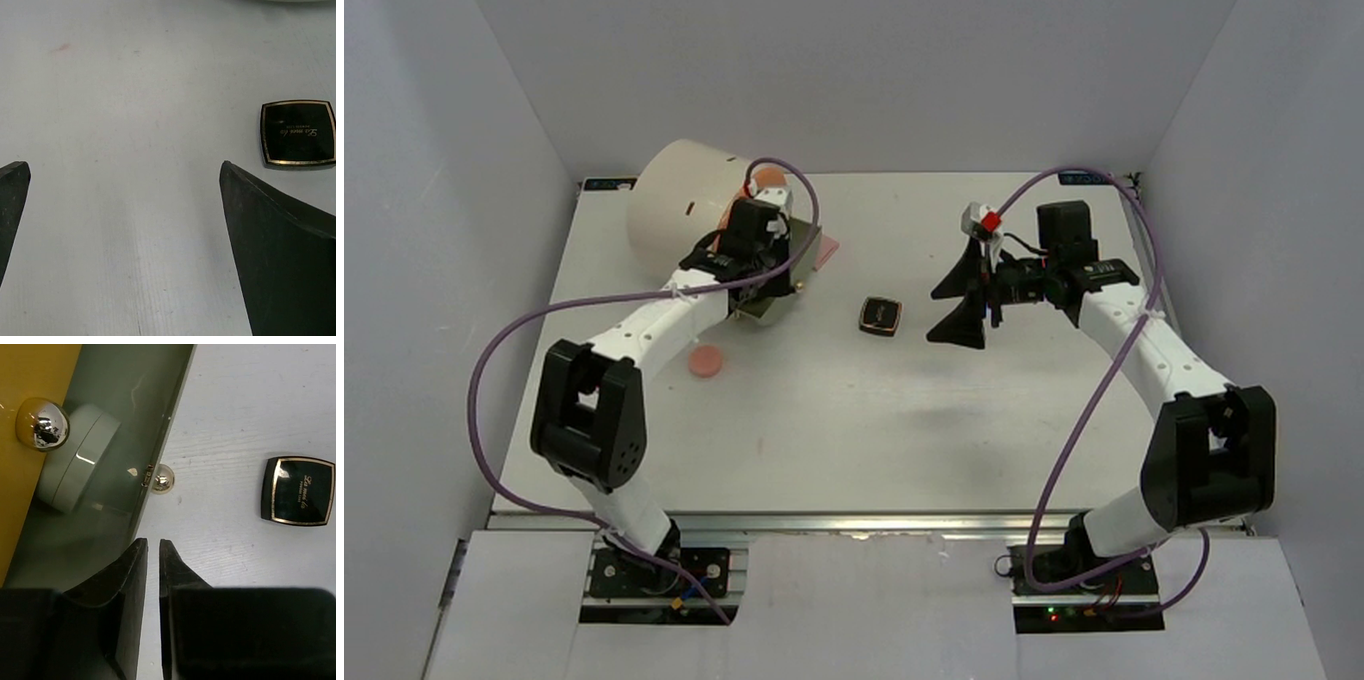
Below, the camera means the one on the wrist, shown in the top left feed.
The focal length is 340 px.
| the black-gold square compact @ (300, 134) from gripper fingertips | 9 inches |
